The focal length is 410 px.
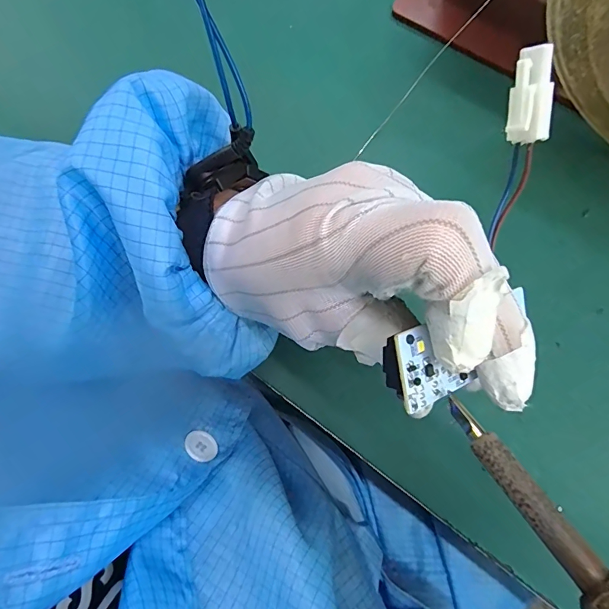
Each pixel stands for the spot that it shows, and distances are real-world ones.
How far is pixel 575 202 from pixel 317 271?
0.202 metres

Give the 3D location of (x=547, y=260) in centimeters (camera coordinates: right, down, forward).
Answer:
(14.0, -2.5, 23.5)

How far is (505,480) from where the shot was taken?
4.16 inches

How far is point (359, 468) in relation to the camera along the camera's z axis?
0.361m

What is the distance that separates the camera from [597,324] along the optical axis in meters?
0.229

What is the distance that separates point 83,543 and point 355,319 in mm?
126

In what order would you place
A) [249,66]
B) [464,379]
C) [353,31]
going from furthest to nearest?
[249,66]
[353,31]
[464,379]

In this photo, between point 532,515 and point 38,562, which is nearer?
point 532,515

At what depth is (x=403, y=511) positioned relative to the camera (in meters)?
0.357

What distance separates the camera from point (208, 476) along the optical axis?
0.223m

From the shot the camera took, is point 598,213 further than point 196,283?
Yes

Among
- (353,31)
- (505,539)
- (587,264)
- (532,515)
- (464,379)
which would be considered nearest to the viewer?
(532,515)

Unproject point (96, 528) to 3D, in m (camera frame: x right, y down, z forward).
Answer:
(-0.077, 0.082, 0.151)

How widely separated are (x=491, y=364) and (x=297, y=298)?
6.3cm

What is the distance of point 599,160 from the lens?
0.243m

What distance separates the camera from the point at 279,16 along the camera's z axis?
29.8cm

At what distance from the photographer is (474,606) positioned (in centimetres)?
33.8

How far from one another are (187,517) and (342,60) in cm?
31.0

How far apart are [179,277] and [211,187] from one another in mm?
41

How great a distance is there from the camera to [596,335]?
0.228 meters

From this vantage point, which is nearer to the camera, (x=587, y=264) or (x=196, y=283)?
(x=196, y=283)

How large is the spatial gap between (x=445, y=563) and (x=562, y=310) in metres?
0.244

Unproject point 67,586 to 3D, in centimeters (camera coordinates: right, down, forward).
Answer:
(-8.2, 9.8, 14.2)
